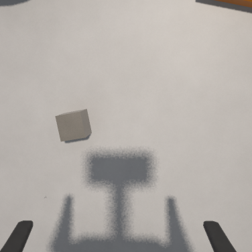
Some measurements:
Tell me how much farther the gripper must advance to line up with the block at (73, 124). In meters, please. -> ~0.120 meters.
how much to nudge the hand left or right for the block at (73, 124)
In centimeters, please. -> Left 3.8 centimeters.
